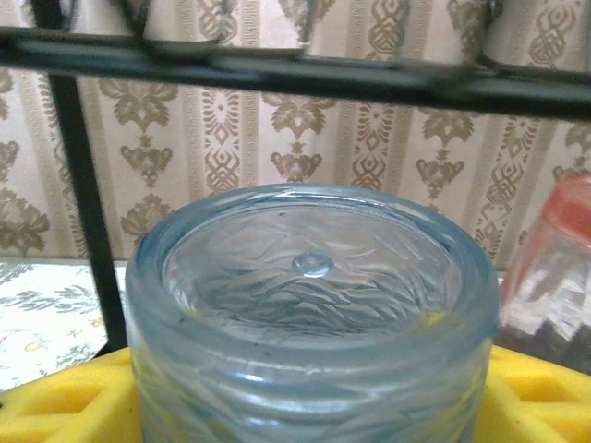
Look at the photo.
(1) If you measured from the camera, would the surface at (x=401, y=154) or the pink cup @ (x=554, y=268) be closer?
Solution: The pink cup @ (x=554, y=268).
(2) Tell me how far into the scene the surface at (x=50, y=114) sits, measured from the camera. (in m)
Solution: About 0.321 metres.
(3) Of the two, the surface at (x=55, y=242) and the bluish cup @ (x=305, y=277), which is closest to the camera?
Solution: The bluish cup @ (x=305, y=277).
